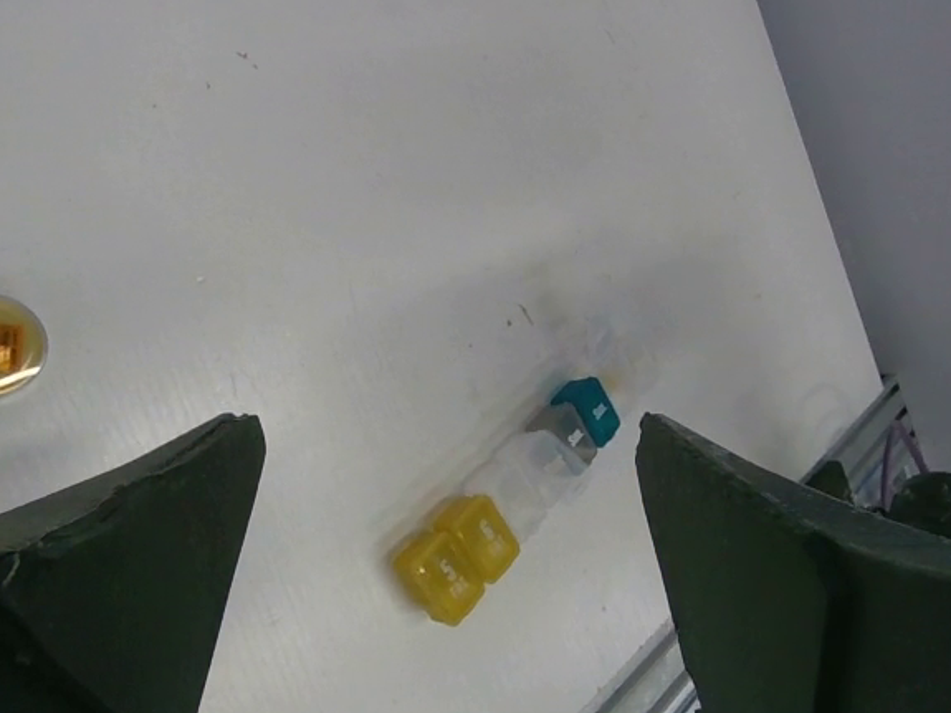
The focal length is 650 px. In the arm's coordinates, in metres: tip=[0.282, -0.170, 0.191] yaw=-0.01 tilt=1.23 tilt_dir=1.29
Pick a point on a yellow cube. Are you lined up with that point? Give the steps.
Yellow cube: pixel (470, 518)
Where the gripper would land if lowered straight down: (218, 469)
Gap right in the picture ~ 0.123 m
Gap up in the picture ~ -0.019 m
Picture right, in the arm's axes = (cos(yaw), sin(yaw)) = (cos(-0.01), sin(-0.01)) = (1.000, -0.010)
Picture up, in the arm's axes = (-sin(yaw), cos(yaw)) = (0.010, 1.000)
Move = gap right * picture right + gap up * picture up = 0.123 * (1.000, -0.010) + (-0.019) * (0.010, 1.000) = (0.123, -0.020) m
New position = tip + move = (0.282, -0.170) + (0.123, -0.020) = (0.405, -0.190) m
Length of the move = sqrt(0.123**2 + (-0.020)**2) = 0.125 m
Lined up (within 0.02 m)? 0.125 >= 0.02, so no
